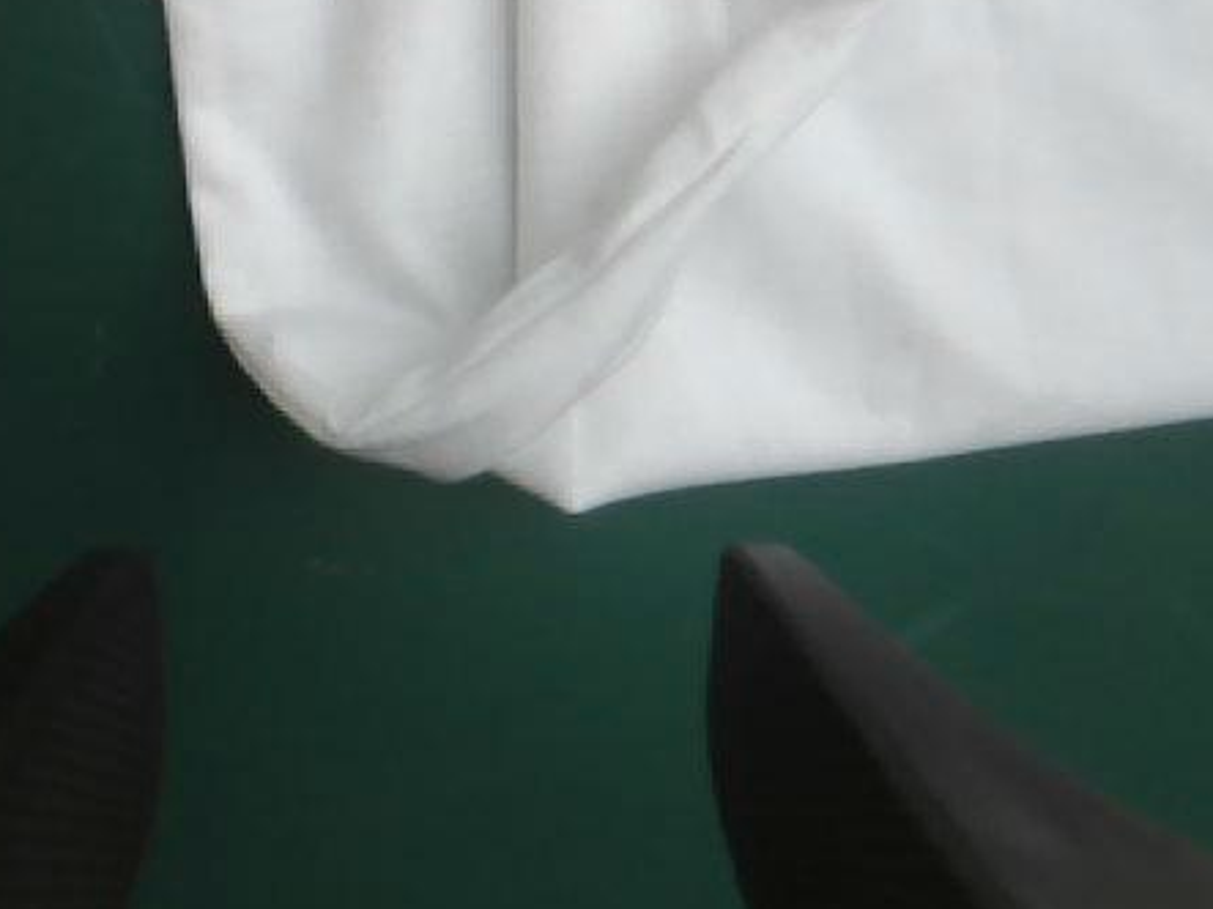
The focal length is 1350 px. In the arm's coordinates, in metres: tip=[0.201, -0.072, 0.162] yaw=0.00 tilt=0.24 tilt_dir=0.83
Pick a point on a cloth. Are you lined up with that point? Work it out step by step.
Cloth: at (705, 88)
Spot straight below the gripper: (354, 406)
Offset right in the picture: about 0.056 m
Offset up in the picture: about 0.043 m
Picture right, in the arm's axes = (cos(yaw), sin(yaw)) = (cos(0.00), sin(0.00)) = (1.000, 0.000)
Picture up, in the arm's axes = (-sin(yaw), cos(yaw)) = (0.000, 1.000)
Move = offset right * picture right + offset up * picture up = 0.056 * (1.000, 0.000) + 0.043 * (0.000, 1.000) = (0.056, 0.043) m
Goal = tip + move = (0.201, -0.072) + (0.056, 0.043) = (0.257, -0.029) m
Length of the move = sqrt(0.056^2 + 0.043^2) = 0.071 m
Lined up (within 0.02 m)? 0.071 >= 0.02, so no
